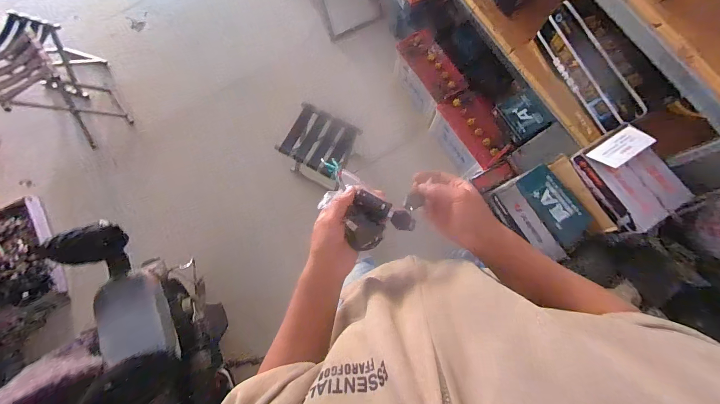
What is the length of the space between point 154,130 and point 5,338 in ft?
3.460

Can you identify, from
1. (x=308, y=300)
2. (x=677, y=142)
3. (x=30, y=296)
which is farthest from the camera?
(x=30, y=296)

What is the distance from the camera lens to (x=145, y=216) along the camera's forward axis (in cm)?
139.5

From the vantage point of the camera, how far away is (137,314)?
951mm

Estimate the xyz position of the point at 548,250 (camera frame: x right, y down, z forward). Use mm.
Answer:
(626, 161, 1015)

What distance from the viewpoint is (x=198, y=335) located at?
111.7cm

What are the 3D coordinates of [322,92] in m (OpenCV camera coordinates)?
(-0.276, -0.813, 2.266)

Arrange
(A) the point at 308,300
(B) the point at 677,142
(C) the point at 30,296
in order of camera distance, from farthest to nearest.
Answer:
(C) the point at 30,296
(B) the point at 677,142
(A) the point at 308,300

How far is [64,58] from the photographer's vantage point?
150.0 cm

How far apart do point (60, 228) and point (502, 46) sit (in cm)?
206.9

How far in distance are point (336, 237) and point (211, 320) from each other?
1.027 meters

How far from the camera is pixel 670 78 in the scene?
0.870 meters

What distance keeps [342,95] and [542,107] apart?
4.639 feet

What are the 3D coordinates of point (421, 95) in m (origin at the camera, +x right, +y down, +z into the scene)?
(0.302, -0.520, 1.492)

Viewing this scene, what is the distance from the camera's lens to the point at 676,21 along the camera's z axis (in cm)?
82.2

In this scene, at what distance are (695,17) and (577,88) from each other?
1.156ft

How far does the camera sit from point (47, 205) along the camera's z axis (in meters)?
1.369

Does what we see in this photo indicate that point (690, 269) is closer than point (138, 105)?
Yes

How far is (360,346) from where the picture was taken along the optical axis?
0.298m

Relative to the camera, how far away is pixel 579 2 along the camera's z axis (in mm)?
1073

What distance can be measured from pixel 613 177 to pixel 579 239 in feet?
0.757

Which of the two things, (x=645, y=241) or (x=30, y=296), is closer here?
(x=645, y=241)

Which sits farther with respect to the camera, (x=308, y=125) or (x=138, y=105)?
(x=138, y=105)
